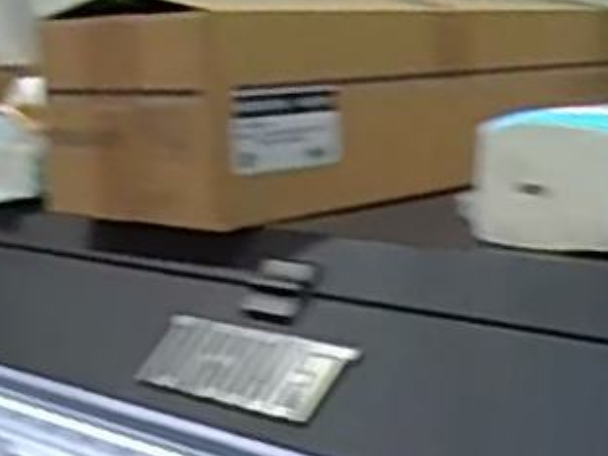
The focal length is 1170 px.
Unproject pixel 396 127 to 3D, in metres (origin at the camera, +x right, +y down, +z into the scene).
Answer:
(0.069, -0.075, 0.872)

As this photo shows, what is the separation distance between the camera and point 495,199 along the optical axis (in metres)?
0.622

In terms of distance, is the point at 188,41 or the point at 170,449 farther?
the point at 170,449

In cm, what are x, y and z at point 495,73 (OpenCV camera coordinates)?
(15.3, -12.4, 93.1)

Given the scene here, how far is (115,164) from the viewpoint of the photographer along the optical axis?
78.5 cm

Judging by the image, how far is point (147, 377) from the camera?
700 mm

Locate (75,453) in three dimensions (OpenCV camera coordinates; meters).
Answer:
(-0.228, 0.225, 1.190)

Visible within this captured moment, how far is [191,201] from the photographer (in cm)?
73.5

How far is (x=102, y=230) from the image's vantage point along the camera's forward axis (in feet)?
2.765

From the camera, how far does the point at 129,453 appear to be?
1.118m

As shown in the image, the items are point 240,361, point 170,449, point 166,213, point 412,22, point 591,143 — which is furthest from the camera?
point 170,449

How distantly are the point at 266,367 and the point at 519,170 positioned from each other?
179mm

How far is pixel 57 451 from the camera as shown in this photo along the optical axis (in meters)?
1.240

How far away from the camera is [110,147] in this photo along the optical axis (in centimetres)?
77.1

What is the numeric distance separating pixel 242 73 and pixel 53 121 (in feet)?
0.581

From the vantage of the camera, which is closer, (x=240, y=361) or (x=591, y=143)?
(x=591, y=143)

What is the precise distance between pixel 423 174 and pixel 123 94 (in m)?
0.270

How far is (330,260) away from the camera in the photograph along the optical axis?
2.226 ft

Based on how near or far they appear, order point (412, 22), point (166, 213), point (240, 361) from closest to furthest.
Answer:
1. point (240, 361)
2. point (166, 213)
3. point (412, 22)

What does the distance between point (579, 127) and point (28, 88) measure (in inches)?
17.38

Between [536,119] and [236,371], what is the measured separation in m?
0.220

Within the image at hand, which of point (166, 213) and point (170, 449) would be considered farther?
point (170, 449)

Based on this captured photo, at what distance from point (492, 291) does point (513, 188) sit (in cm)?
6.2
